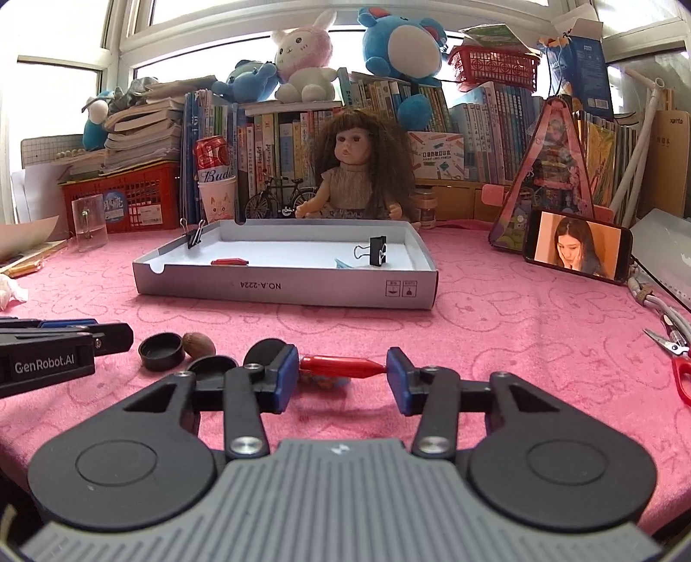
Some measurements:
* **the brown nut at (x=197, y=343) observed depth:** 19.2 centimetres.
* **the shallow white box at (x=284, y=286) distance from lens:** 27.5 centimetres.
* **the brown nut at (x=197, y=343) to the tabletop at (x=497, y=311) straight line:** 24.8 centimetres.
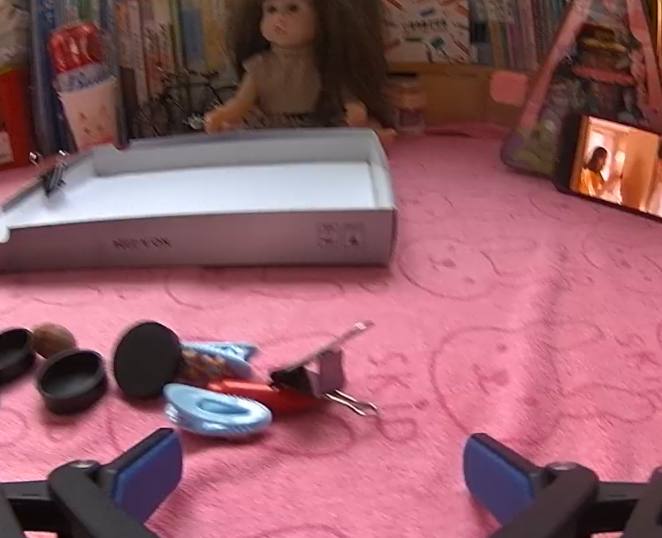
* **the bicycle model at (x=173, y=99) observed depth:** 63.0 centimetres.
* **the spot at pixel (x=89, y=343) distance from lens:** 23.0 centimetres.
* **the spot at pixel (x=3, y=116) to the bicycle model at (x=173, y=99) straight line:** 25.8 centimetres.
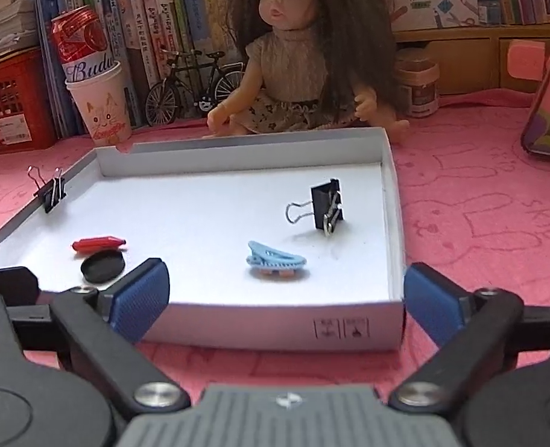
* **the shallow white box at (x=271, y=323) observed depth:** 22.0 centimetres.
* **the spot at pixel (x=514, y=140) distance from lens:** 40.0 centimetres.
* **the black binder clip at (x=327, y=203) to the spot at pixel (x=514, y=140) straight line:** 23.0 centimetres.
